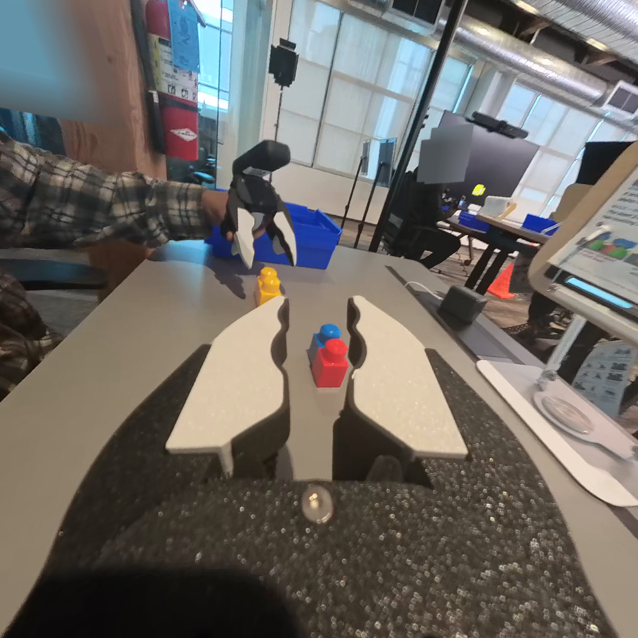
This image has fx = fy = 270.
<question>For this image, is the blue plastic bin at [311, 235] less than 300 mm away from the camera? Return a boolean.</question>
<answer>false</answer>
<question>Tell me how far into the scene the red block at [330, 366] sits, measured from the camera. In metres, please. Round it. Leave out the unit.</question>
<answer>0.31</answer>
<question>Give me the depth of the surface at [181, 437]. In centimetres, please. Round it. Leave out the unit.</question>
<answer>6</answer>
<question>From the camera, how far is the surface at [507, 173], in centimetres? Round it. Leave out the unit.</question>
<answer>412</answer>
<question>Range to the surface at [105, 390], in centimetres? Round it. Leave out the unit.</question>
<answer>26</answer>
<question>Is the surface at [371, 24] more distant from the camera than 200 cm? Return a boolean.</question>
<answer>true</answer>
